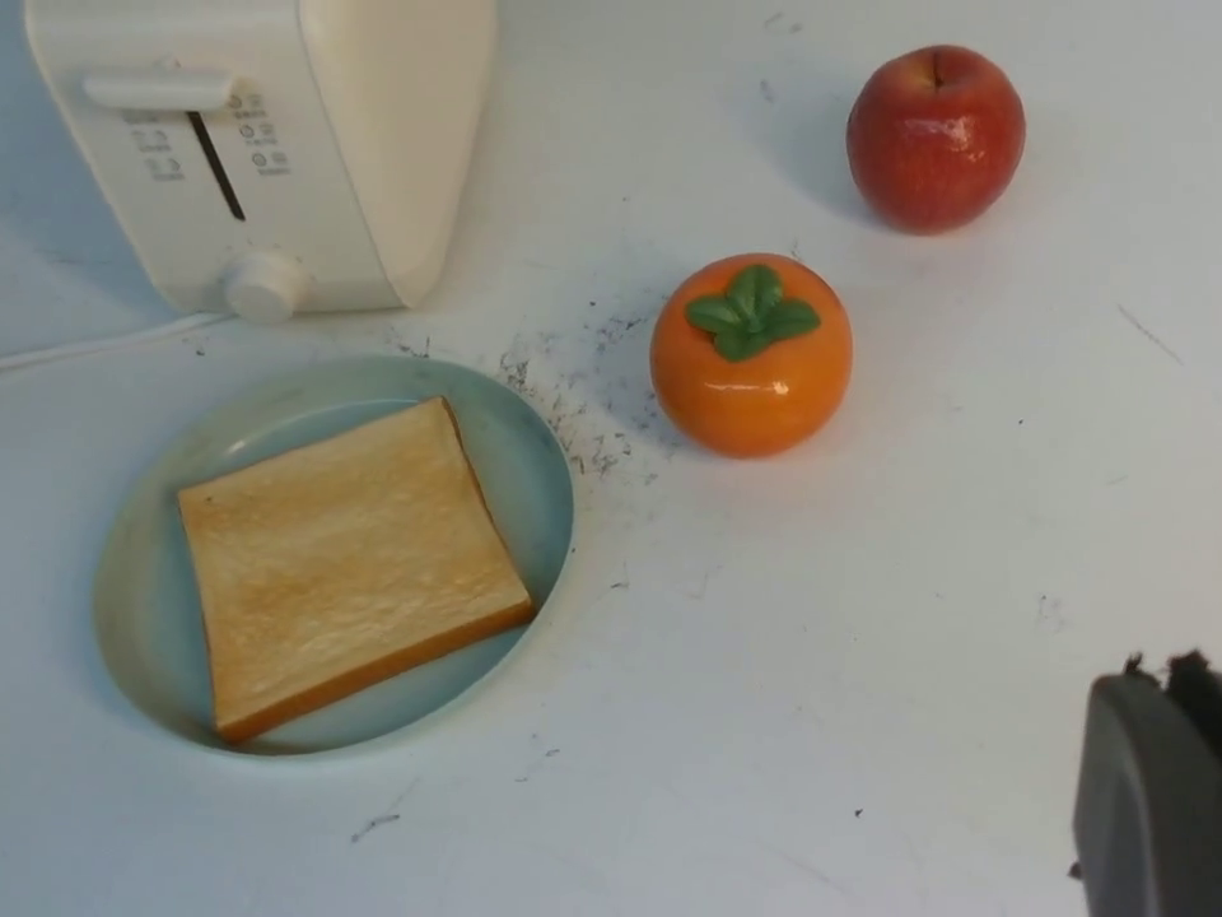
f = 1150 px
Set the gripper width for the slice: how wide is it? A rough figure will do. 11 cm.
